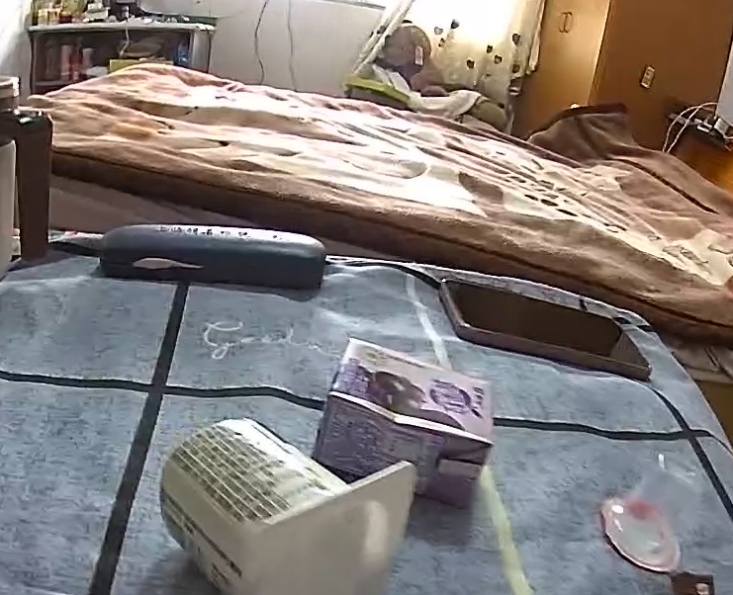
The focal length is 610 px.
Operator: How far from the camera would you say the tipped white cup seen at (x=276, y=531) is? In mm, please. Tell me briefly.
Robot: Maybe 139 millimeters.
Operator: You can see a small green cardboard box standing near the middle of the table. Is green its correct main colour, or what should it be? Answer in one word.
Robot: Purple
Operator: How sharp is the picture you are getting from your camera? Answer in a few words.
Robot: Soft and slightly blurry
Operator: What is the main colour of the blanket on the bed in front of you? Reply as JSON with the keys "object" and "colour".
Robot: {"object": "blanket", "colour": "brown"}
